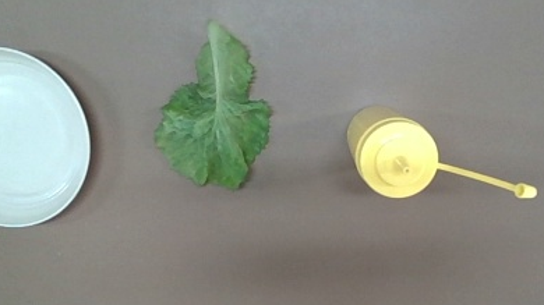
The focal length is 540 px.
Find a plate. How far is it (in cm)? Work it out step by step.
Pixel: (0, 121)
Edge pixels: (2, 48), (2, 226)
Apparent size = 226 − 48 = 178 px
Actual size ≈ 20.0 cm
Depth = focal length × actual size / apparent size = 540 × 20.0 / 178 = 60.7 cm
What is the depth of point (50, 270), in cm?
64.9
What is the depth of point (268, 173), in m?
0.602
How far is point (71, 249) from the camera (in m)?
0.641
